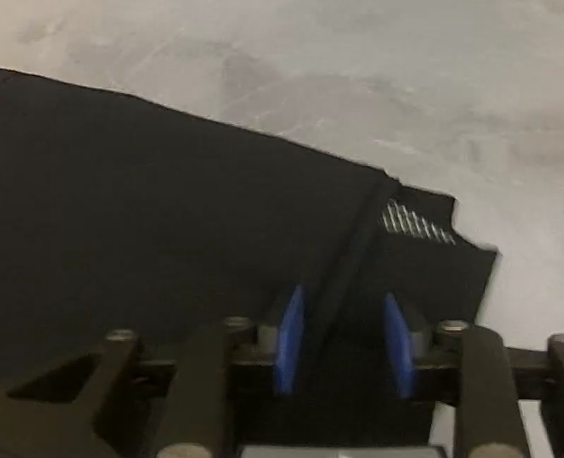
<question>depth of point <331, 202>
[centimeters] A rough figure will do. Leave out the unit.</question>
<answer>19</answer>
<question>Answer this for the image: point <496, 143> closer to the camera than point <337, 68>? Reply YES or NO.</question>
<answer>YES.</answer>
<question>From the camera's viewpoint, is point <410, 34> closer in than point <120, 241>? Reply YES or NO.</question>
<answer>NO.</answer>
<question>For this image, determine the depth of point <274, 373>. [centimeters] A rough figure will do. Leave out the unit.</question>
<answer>9</answer>
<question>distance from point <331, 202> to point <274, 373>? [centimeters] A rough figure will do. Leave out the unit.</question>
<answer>10</answer>
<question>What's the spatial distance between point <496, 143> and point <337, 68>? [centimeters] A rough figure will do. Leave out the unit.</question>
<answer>11</answer>
